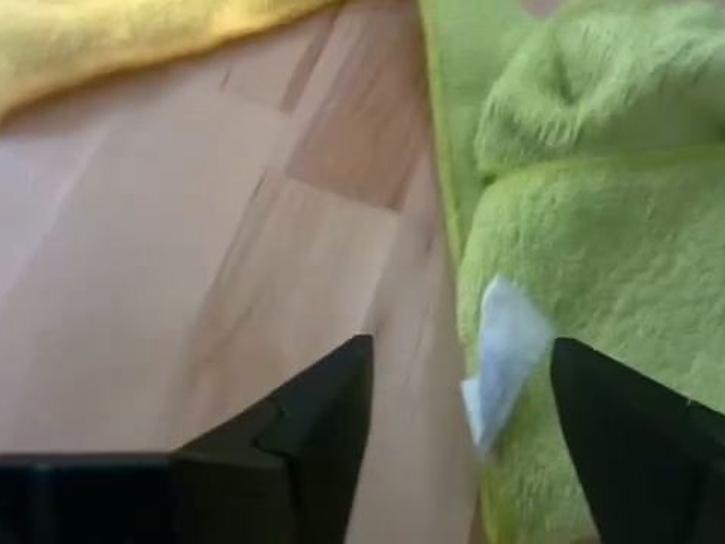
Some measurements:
In relation to the yellow towel at [26, 47], is the lime green towel at [674, 157] right or left in the image?
Answer: right
If the gripper has to get closer to the lime green towel at [674, 157], which way should it move vertically in the image, down or up?
Answer: up
Up or down: where is the lime green towel at [674, 157] in the image relative to the yellow towel at [26, 47]?
Answer: down
Looking at this image, if the gripper moves 8 cm forward, will the fingertips travel beyond the lime green towel at [674, 157]? (yes/no)
Answer: yes
